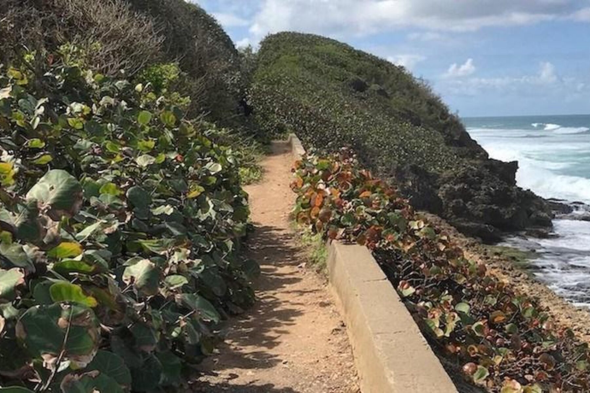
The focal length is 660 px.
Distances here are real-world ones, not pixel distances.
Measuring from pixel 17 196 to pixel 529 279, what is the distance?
39.8 feet

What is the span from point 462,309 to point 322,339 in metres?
1.08

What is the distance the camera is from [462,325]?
466cm

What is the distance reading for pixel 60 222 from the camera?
2.28m

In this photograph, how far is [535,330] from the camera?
542 centimetres

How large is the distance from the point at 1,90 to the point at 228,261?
1.88m

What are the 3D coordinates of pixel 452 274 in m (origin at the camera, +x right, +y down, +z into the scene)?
(1.35, 0.67, 5.66)

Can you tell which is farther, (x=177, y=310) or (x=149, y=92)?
(x=149, y=92)

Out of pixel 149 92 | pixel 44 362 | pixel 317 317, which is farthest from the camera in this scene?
pixel 149 92

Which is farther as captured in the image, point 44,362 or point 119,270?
point 119,270

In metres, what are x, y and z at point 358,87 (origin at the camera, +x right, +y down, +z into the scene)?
(2.93, -5.02, 30.34)

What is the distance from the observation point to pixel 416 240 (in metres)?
5.81

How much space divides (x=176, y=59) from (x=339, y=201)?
9.00 meters

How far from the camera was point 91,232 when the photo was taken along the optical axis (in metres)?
2.64

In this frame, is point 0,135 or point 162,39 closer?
point 0,135

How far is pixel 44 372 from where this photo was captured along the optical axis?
168cm

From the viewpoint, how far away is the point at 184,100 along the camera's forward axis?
10.2 m

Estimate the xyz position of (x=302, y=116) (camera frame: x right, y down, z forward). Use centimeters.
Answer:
(22, -242, 2006)

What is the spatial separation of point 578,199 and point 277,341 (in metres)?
28.4

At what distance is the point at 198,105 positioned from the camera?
13.7 m

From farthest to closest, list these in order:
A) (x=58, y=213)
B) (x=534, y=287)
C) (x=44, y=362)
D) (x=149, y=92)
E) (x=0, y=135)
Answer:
1. (x=534, y=287)
2. (x=149, y=92)
3. (x=0, y=135)
4. (x=58, y=213)
5. (x=44, y=362)

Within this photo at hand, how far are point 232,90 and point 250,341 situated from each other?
14.2 meters

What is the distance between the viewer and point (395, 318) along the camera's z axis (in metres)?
3.72
